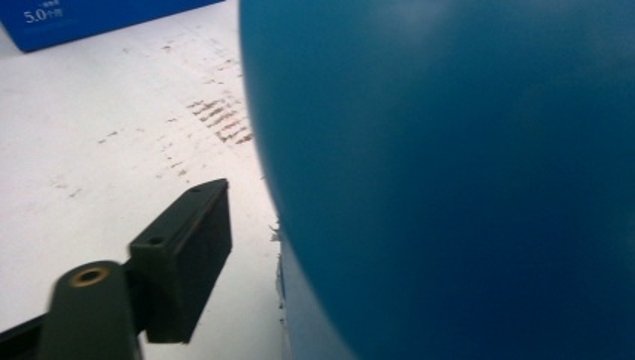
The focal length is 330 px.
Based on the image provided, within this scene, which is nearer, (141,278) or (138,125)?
(141,278)

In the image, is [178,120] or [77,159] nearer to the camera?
[77,159]

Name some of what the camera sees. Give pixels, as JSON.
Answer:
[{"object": "bottle", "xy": [450, 180]}]

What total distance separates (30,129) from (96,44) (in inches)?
5.76

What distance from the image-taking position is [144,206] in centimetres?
20.9

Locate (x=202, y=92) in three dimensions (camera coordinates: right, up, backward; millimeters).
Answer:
(-104, 79, -297)

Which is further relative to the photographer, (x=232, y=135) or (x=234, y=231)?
(x=232, y=135)

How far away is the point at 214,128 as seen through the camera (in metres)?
0.263

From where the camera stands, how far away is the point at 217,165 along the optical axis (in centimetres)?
23.5

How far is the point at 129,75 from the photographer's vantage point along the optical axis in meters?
0.311

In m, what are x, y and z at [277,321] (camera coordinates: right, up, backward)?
(-0.020, -0.071, -0.163)

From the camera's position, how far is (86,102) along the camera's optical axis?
280 millimetres

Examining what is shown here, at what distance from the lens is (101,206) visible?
207 millimetres

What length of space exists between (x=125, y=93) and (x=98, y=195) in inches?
4.75

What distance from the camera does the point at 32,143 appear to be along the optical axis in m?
0.243

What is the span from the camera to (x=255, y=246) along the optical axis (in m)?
0.192

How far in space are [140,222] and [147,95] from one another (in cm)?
14.4
